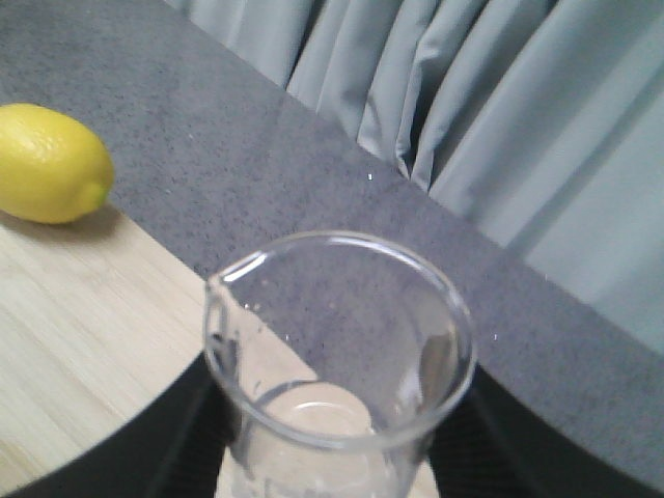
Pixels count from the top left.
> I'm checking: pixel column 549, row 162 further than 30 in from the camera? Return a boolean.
false
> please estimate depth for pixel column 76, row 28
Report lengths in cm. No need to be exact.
55 cm
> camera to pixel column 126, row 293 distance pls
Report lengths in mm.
296 mm
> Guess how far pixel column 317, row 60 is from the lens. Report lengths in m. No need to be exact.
0.60 m
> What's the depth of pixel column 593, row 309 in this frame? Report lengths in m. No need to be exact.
0.52 m
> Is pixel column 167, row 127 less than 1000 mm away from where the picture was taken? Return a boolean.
true
